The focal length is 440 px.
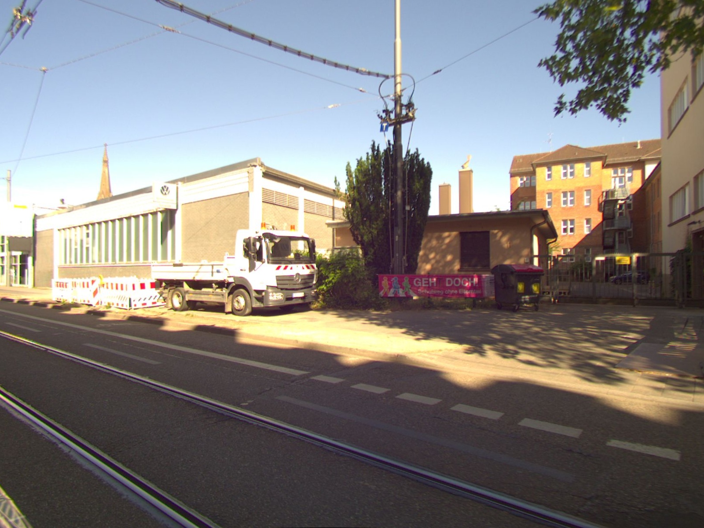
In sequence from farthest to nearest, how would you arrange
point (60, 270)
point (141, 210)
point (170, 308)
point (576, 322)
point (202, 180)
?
point (60, 270) > point (141, 210) > point (202, 180) > point (170, 308) > point (576, 322)

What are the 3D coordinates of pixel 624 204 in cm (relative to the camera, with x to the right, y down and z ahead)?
(4250, -907, 7106)

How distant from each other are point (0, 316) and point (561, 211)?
71.2 metres

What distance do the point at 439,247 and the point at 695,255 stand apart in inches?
362

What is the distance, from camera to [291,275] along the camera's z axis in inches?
520

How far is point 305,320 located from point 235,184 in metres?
8.71

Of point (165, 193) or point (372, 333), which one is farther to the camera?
point (165, 193)

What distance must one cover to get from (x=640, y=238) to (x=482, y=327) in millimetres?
71878

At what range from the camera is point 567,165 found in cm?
6927

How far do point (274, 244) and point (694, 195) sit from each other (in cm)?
1552

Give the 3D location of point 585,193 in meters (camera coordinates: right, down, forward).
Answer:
(35.82, -10.46, 69.47)

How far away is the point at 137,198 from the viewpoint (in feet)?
80.2

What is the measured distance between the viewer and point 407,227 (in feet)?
49.7

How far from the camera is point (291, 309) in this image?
48.5 feet

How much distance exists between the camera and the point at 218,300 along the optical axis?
13799mm

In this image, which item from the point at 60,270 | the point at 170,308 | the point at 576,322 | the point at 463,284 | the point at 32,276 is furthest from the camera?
the point at 32,276

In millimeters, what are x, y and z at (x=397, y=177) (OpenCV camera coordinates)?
(1502, -2793, 14635)

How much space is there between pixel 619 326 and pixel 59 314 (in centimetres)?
1859

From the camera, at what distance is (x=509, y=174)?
7840 cm

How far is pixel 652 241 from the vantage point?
206 ft

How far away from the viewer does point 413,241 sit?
16.1 metres

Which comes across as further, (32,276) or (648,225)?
(648,225)

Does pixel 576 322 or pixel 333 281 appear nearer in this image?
pixel 576 322
